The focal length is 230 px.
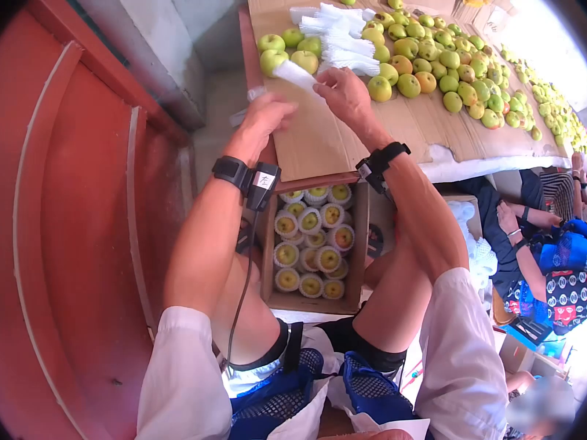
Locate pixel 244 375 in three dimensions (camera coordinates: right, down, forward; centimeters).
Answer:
(-9.8, 32.1, 37.6)

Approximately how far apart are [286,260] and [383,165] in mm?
466

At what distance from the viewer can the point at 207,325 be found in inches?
9.46

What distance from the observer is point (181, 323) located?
0.689 feet

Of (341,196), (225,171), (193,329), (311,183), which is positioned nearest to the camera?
(193,329)

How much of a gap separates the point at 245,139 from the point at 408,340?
473 millimetres

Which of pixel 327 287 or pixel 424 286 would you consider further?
pixel 327 287

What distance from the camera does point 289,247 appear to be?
715mm

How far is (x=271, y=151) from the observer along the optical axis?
43.0 cm

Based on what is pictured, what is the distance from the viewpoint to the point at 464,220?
60.4 centimetres

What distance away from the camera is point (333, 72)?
1.098 ft

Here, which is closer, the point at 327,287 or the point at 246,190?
the point at 246,190

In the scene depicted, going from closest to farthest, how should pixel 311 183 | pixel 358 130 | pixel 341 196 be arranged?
pixel 358 130, pixel 311 183, pixel 341 196

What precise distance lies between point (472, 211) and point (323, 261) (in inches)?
22.03

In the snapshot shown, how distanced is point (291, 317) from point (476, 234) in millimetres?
746

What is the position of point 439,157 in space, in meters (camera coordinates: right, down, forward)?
(0.340, -0.148, 0.430)

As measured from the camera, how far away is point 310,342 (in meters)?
0.455

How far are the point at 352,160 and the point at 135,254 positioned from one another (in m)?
0.513

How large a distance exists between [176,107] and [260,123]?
590 mm

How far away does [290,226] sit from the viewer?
26.28 inches

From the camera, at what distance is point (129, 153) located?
0.443 meters

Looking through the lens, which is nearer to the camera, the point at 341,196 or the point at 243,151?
the point at 243,151

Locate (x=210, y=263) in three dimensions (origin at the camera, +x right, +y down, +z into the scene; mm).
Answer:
(-102, 53, 261)
